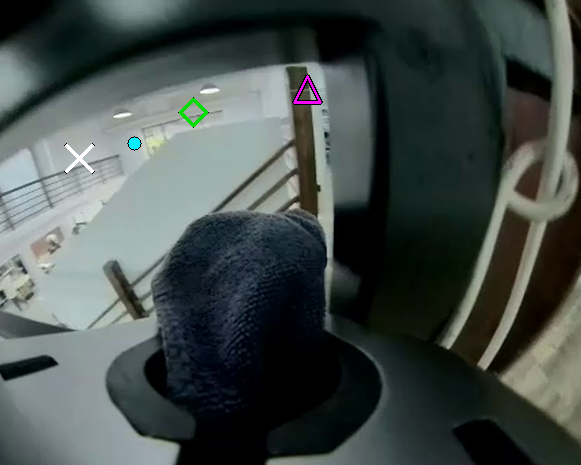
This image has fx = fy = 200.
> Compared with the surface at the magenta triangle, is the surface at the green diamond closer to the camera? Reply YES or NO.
NO
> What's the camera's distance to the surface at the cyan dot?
5.70 meters
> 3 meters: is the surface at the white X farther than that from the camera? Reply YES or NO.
YES
